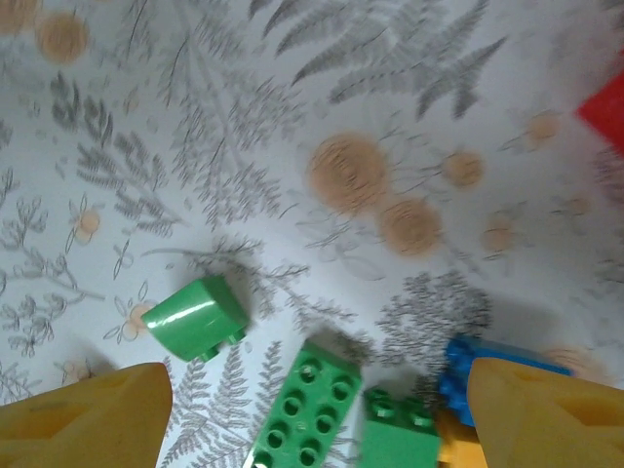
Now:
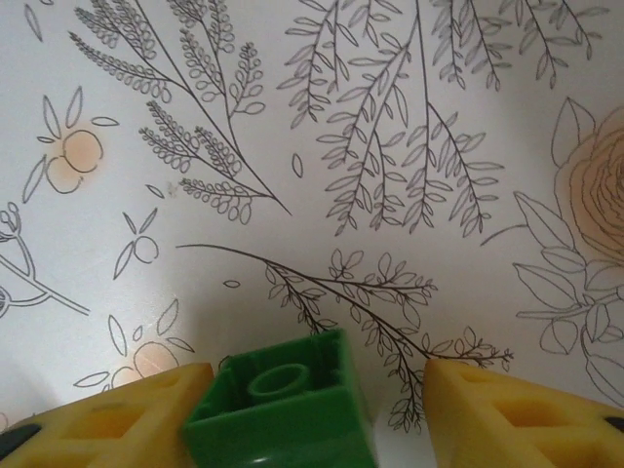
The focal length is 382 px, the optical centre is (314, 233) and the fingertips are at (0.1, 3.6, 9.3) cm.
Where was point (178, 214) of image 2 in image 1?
[139, 240]
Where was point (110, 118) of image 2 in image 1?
[100, 203]
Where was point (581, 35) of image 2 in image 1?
[296, 117]
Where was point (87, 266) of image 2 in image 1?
[100, 275]
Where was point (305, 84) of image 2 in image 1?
[183, 168]
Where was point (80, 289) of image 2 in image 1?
[99, 287]
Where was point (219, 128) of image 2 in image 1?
[149, 196]
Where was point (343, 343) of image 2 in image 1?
[226, 282]
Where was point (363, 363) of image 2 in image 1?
[239, 289]
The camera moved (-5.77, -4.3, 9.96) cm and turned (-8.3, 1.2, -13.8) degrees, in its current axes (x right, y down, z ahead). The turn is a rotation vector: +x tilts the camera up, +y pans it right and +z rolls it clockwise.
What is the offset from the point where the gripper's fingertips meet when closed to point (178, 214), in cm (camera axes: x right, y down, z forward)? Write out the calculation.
Match in image 1: (139, 240)
Lens distortion: small
Corrected for the turn = (139, 240) rotated by (8.3, -1.2, 13.8) degrees = (137, 140)
Parallax in y = 140 − 214 = -74 px
Pixels from centre = 140 − 233 = -93 px
Depth = (focal length × move down − pixels from centre × move ahead) ÷ parallax = (382 × (-4.3) − (-93) × 9.96) ÷ (-74) = (-1642.6 − (-926.28)) ÷ (-74) = -716.32 ÷ (-74) = 9.7 cm
Right of the camera = (x − centre x) × depth ÷ focal length = (178 − 314) × 9.7 ÷ 382 = -3.5 cm
Down from the camera = (y − centre y) × depth ÷ focal length = (214 − 233) × 9.7 ÷ 382 = -0.5 cm
Offset = (right, down, depth) − fingertips = (-3.5, -0.5, 9.7) − (0.1, 3.6, 9.3) = (-3.6, -4.1, 0.4) cm
Between the fingers? no
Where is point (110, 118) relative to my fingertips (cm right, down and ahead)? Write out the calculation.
Match in image 1: (100, 203)
Lens distortion: small
Corrected for the turn = (100, 203) rotated by (8.3, -1.2, 13.8) degrees = (103, 92)
Parallax in y = 92 − 118 = -26 px
Pixels from centre = 92 − 233 = -141 px
Depth = (focal length × move down − pixels from centre × move ahead) ÷ parallax = (382 × (-4.3) − (-141) × 9.96) ÷ (-26) = (-1642.6 − (-1404.36)) ÷ (-26) = -238.24 ÷ (-26) = 9.2 cm
Right of the camera = (x − centre x) × depth ÷ focal length = (110 − 314) × 9.2 ÷ 382 = -4.9 cm
Down from the camera = (y − centre y) × depth ÷ focal length = (118 − 233) × 9.2 ÷ 382 = -2.8 cm
Offset = (right, down, depth) − fingertips = (-4.9, -2.8, 9.2) − (0.1, 3.6, 9.3) = (-5.0, -6.4, -0.1) cm
Between the fingers? no
